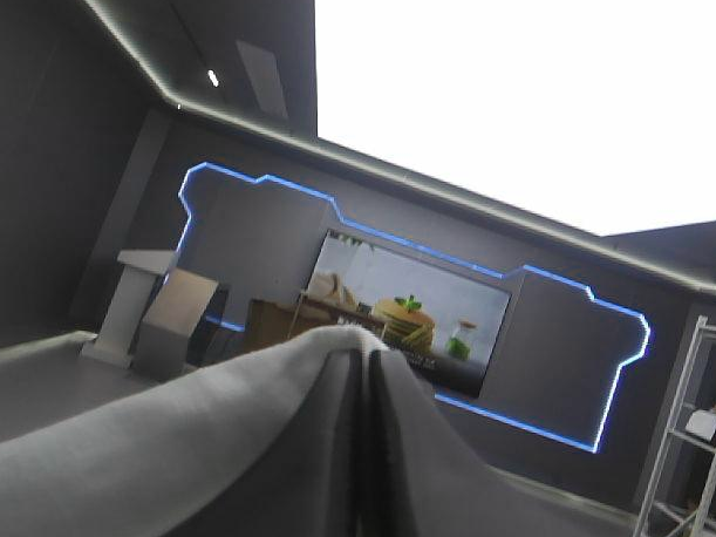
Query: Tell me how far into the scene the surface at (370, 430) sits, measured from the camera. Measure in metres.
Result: 0.110
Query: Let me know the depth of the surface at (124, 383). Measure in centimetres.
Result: 524.2
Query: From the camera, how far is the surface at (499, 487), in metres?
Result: 0.073
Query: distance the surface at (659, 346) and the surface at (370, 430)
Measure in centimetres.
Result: 742.9
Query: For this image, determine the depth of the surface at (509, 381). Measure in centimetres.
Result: 639.5
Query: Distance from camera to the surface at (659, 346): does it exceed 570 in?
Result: nope
